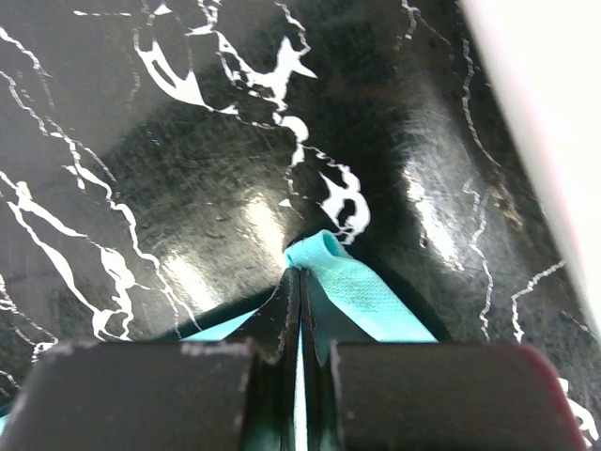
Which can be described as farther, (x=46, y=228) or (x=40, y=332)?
(x=40, y=332)

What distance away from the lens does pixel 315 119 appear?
125mm

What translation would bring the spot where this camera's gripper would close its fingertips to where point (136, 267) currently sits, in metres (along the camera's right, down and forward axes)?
(-0.072, -0.003, 0.013)

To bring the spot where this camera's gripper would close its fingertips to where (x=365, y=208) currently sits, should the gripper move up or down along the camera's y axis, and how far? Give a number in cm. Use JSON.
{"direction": "up", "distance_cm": 2.7}

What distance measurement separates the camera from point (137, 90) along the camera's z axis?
0.13 m

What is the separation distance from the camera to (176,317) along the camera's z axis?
171mm

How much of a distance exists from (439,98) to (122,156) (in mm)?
116

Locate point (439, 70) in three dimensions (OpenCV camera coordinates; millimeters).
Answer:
(42, -49, 113)

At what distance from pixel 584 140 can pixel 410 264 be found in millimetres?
69

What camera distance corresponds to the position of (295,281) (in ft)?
0.41

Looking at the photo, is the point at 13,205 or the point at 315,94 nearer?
the point at 315,94

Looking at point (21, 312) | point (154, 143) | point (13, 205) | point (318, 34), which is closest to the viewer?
point (318, 34)

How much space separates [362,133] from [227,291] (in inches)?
3.45

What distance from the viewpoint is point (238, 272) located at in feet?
0.51

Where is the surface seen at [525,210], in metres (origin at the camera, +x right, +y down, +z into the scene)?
(0.078, -0.007, 0.128)

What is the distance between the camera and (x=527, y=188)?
12.5 centimetres

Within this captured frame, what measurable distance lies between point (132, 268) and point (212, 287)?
0.121 ft

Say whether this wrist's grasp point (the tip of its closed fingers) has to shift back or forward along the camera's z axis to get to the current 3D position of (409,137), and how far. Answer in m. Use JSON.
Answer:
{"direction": "back", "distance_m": 0.026}

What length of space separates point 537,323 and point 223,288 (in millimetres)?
131

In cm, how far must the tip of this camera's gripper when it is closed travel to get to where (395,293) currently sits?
4.0

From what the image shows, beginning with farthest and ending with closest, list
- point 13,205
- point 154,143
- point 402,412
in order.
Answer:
point 13,205, point 154,143, point 402,412

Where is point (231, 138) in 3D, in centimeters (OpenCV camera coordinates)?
(-2.6, -3.2, 13.1)

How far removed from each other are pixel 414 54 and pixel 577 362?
0.466 ft

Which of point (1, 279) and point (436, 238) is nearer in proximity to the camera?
point (436, 238)

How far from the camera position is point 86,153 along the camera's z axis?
141 mm

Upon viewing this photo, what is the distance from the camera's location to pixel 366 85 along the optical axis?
4.64 inches

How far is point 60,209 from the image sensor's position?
0.15m
